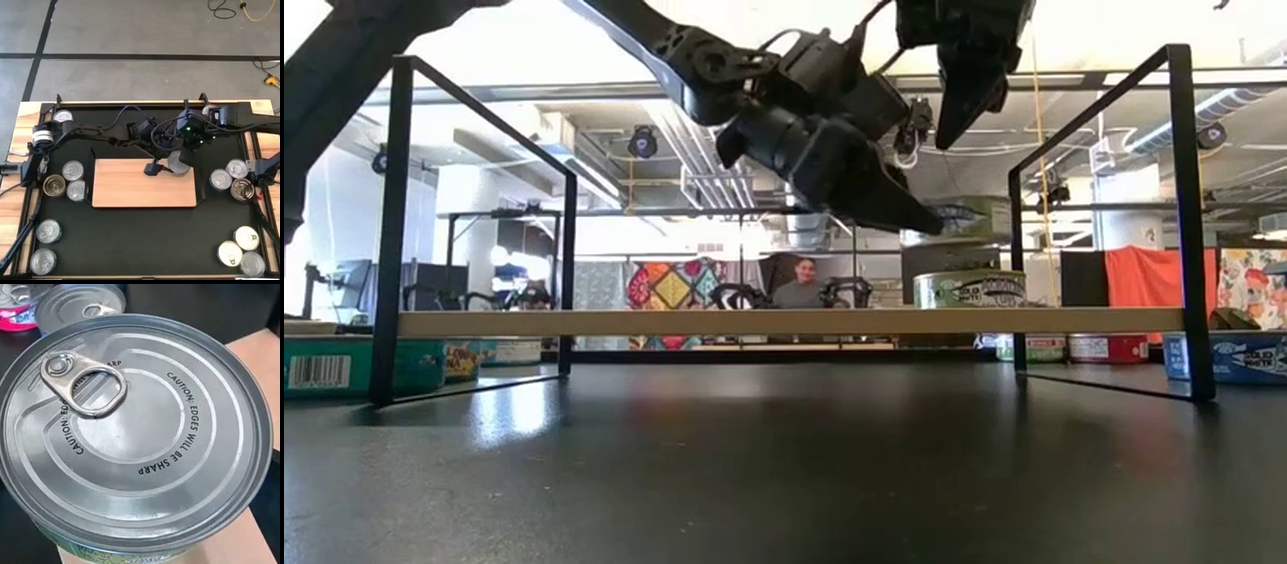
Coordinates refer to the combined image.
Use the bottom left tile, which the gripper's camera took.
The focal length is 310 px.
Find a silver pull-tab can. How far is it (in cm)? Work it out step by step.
Pixel: (131, 434)
Edges: (47, 334), (214, 533)
Span in pixels = sqrt((214 - 47)**2 + (533 - 334)**2) = 260 px
True span ~ 7.9 cm
Distance from the camera = focal length * true span / span in pixels = 310 * 7.9 / 260 = 9.4 cm
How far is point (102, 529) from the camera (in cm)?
7.6
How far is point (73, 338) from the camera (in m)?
0.11
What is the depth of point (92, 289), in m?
0.30
